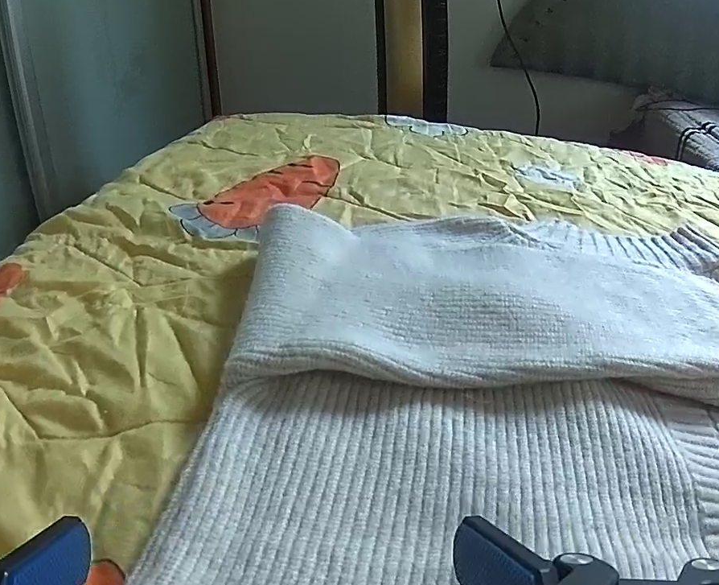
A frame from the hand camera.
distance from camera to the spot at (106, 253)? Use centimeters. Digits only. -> 41.1
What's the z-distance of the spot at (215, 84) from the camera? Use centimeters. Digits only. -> 155.8
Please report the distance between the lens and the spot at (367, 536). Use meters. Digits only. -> 0.203
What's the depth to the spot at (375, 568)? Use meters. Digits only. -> 0.190
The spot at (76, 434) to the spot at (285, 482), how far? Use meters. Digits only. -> 0.107
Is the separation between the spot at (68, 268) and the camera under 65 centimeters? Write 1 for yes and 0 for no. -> 1
